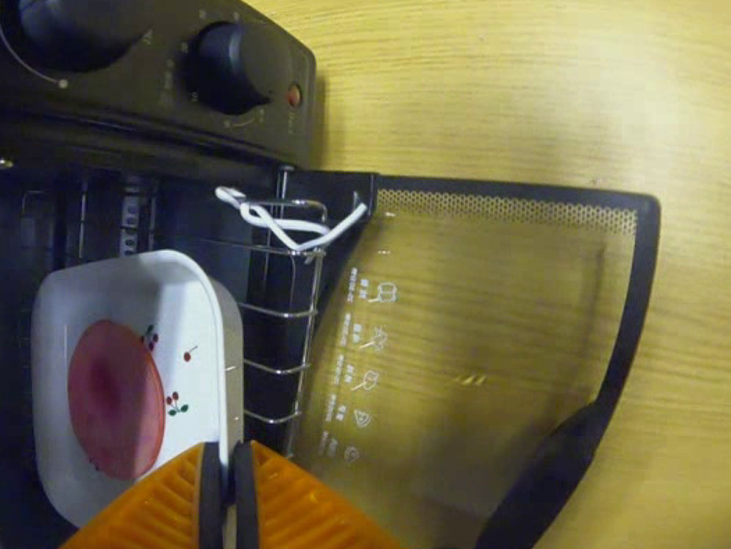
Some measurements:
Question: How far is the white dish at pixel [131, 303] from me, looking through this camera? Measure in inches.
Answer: Its depth is about 6.8 inches.

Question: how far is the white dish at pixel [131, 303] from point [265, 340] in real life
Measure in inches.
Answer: I get 2.4 inches.

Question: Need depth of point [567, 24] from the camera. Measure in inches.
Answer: I'd estimate 6.7 inches.

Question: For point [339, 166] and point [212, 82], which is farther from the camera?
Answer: Point [339, 166] is farther.

